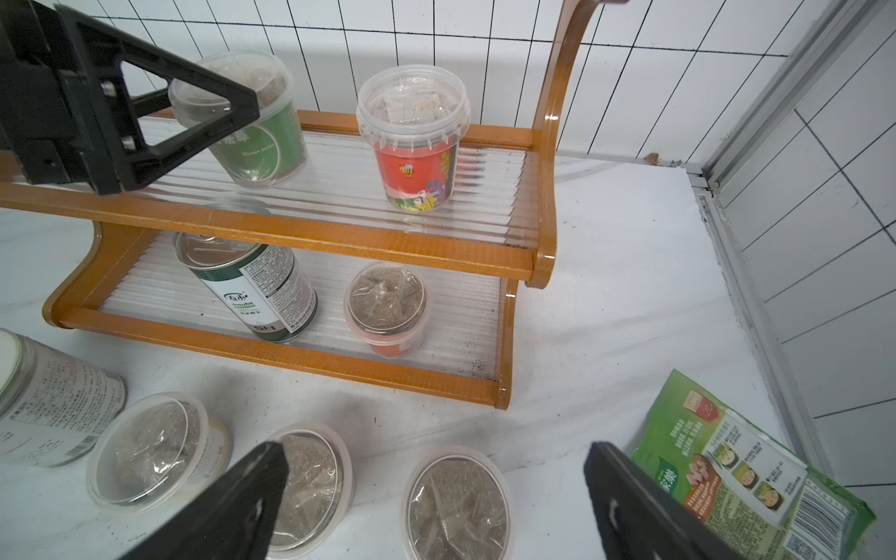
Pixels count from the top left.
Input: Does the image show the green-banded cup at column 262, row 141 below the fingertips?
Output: no
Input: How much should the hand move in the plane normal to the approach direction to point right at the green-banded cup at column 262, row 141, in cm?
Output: left by 12.2 cm; up by 7.2 cm
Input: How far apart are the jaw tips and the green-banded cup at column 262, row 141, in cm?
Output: 22.0 cm
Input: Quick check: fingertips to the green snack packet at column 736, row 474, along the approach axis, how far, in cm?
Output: 10.6 cm
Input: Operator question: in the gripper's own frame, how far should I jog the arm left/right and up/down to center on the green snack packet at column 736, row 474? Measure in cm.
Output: right by 24.9 cm; down by 16.5 cm
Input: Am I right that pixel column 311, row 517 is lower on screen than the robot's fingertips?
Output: yes
